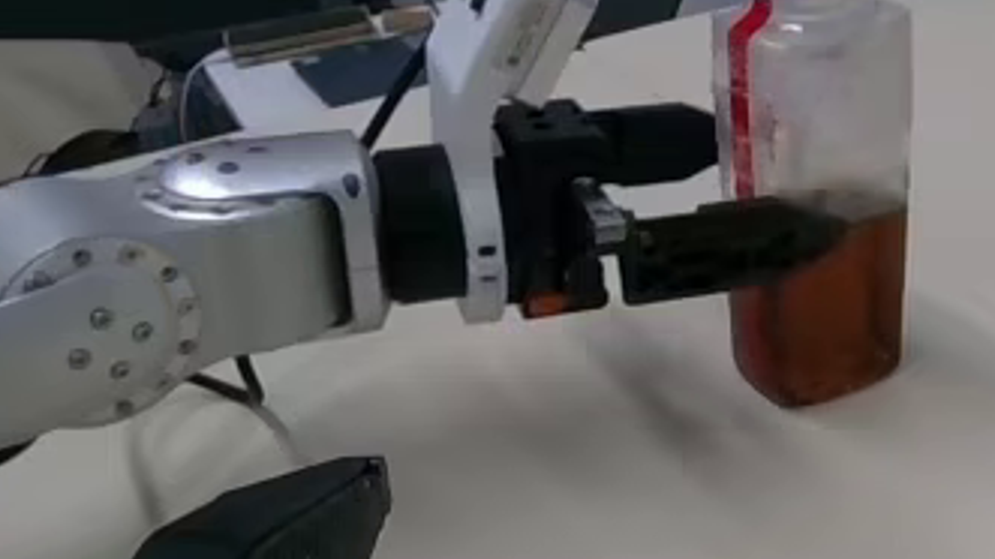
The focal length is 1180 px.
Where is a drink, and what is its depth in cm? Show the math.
Location: (819, 335)
Edges: (743, 375), (903, 279)
Size in pixels = sqrt((903 - 743)^2 + (375 - 279)^2) = 187 px
Physical size: about 6.2 cm
Distance = focal length * physical size / size in pixels = 1180 * 6.2 / 187 = 39.1 cm
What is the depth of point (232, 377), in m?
0.43
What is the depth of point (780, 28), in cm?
32.4
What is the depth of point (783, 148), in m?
0.34
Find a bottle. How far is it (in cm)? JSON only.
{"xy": [813, 58], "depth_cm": 32.6}
